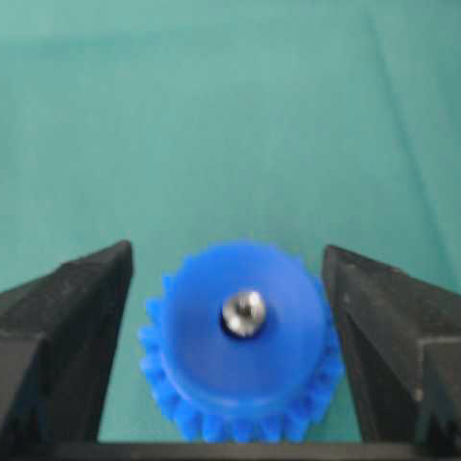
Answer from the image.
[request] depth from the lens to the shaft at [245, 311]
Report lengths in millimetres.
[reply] approximately 180 mm
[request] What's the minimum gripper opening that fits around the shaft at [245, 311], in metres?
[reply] approximately 0.012 m
